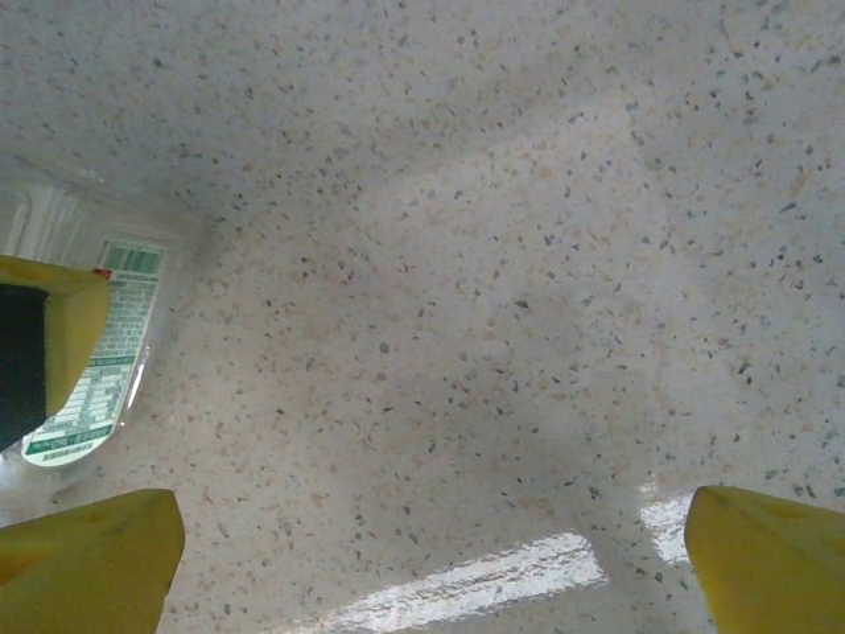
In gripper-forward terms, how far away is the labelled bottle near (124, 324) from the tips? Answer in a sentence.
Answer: The forward offset of the labelled bottle near (124, 324) from the gripper's fingertips along the tool axis is 81 mm.
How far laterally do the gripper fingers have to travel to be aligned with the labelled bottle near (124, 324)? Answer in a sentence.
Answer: Laterally, the labelled bottle near (124, 324) lies away from the gripper tips by 99 mm left.
